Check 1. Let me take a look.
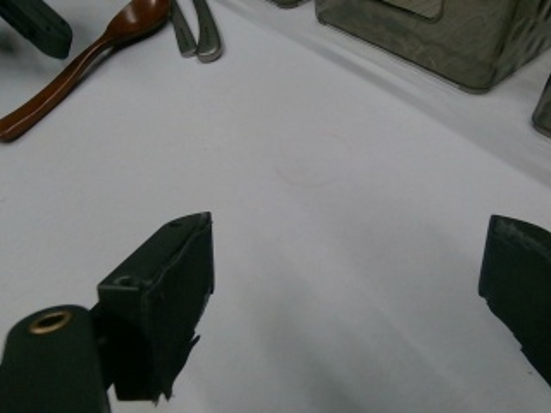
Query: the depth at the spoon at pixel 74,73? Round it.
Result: 0.27 metres
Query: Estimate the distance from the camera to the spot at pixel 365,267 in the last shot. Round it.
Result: 0.15 metres
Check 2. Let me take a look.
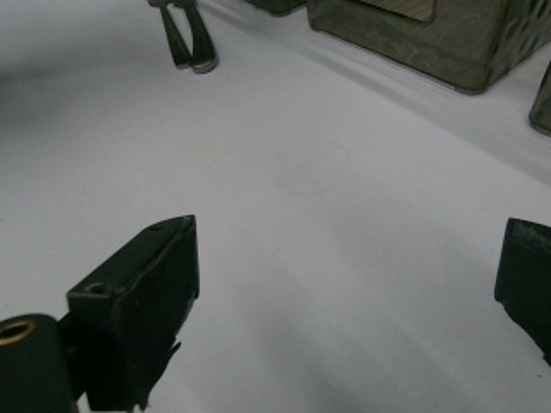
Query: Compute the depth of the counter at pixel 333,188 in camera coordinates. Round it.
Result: 0.18 metres
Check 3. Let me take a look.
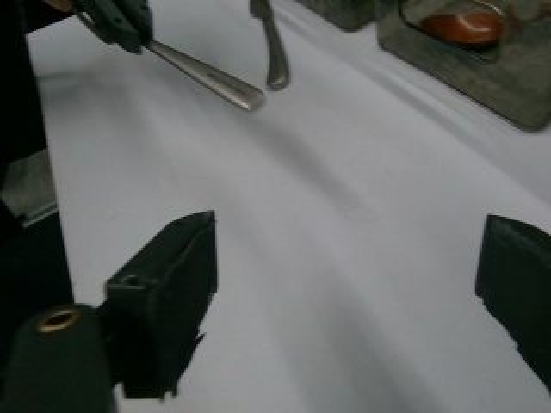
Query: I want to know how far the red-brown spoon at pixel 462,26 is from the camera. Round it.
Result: 0.25 metres
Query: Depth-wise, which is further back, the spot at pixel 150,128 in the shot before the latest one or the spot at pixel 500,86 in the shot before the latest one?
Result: The spot at pixel 150,128 in the shot before the latest one
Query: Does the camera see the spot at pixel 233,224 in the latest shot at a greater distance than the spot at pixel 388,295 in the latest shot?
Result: Yes
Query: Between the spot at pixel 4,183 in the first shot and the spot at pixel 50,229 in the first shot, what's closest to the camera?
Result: The spot at pixel 50,229 in the first shot
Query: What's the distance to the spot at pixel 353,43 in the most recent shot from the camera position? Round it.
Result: 0.30 metres
